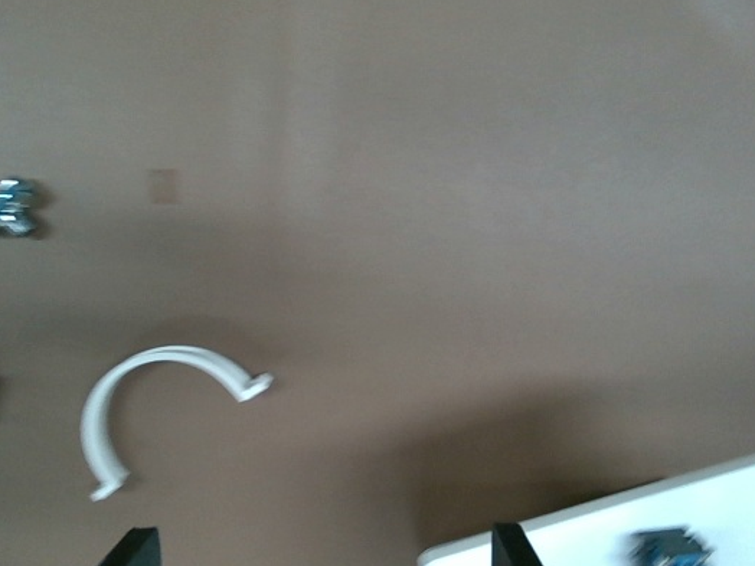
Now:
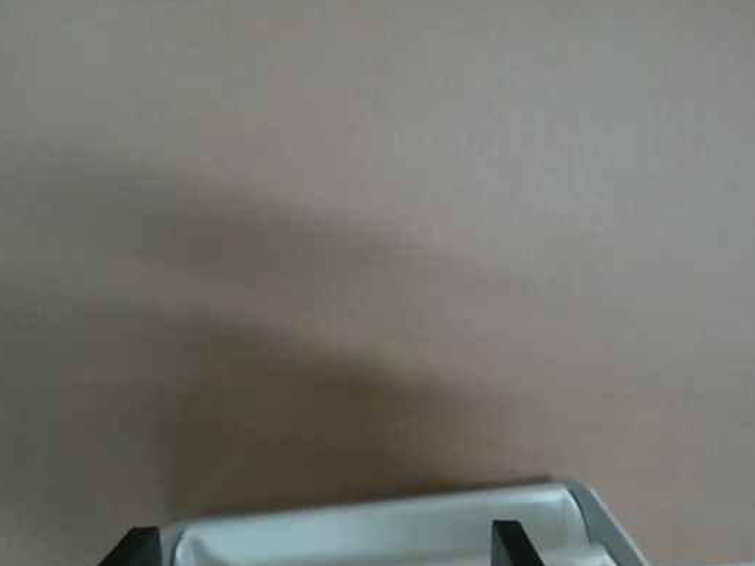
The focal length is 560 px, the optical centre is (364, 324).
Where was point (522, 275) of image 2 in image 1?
[629, 356]
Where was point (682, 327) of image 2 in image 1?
[733, 371]
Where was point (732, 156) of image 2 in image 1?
[748, 265]
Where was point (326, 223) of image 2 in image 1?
[505, 346]
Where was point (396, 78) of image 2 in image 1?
[540, 255]
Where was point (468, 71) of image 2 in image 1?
[583, 244]
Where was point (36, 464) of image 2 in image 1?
[329, 526]
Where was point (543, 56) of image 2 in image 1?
[626, 228]
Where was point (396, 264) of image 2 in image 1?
[551, 362]
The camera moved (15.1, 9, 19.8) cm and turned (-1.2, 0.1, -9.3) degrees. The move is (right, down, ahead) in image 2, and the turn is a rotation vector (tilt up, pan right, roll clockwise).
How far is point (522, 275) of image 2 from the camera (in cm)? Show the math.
Match in image 1: (629, 356)
Lens distortion: small
With the camera's turn undone = (629, 356) rotated by (1.2, -0.1, 9.3) degrees = (620, 386)
Shift in y = 386 - 275 = 111 px
Pixels from centre = 386 - 324 = 62 px
Depth = (focal length * move down - pixels from centre * move ahead) / shift = (560 * 9 - 62 * 19.8) / 111 = (5040 - 1227.6) / 111 = 3812.4 / 111 = 34.3 cm
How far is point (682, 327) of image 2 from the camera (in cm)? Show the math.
Match in image 1: (733, 371)
Lens distortion: small
With the camera's turn undone = (733, 371) rotated by (1.2, -0.1, 9.3) degrees = (719, 418)
Shift in y = 418 - 327 = 91 px
Pixels from centre = 418 - 324 = 94 px
Depth = (focal length * move down - pixels from centre * move ahead) / shift = (560 * 9 - 94 * 19.8) / 91 = (5040 - 1861.2) / 91 = 3178.8 / 91 = 34.9 cm
